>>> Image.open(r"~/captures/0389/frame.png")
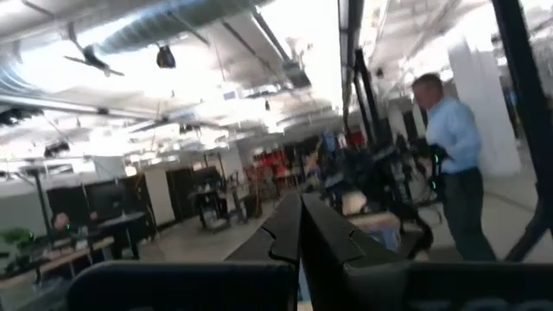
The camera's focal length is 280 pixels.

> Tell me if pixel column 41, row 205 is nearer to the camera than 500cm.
yes
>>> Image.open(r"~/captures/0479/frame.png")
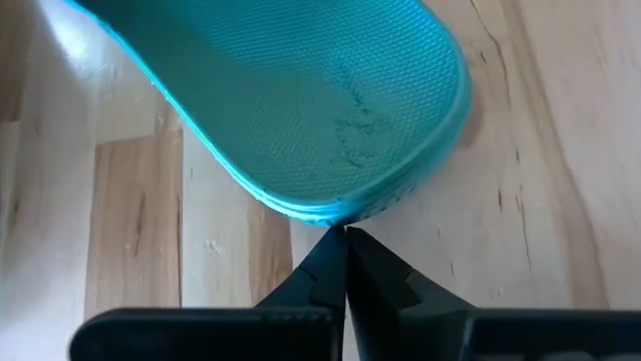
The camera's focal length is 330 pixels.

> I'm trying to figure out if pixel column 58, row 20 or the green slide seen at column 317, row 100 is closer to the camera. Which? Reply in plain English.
The green slide seen at column 317, row 100, by the look of it.
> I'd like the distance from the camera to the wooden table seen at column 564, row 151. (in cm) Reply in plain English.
Maybe 11cm.
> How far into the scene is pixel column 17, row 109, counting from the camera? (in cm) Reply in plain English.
It's about 16cm away.
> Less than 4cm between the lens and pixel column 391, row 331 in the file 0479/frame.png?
no
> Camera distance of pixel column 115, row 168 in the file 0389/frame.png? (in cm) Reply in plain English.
Somewhere near 487cm.
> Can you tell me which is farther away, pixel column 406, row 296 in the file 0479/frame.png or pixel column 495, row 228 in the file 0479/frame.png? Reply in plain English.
Probably pixel column 495, row 228 in the file 0479/frame.png.
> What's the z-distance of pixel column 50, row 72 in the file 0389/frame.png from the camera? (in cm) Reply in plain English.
Roughly 273cm.
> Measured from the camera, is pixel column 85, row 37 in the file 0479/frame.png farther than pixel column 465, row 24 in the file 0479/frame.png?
yes
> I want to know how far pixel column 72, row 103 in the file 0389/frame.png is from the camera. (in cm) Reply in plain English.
That's 328cm.
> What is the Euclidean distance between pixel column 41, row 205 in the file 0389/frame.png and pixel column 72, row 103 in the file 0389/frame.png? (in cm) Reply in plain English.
Estimated: 132cm.
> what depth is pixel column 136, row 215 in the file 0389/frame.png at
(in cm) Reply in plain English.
Somewhere near 406cm.
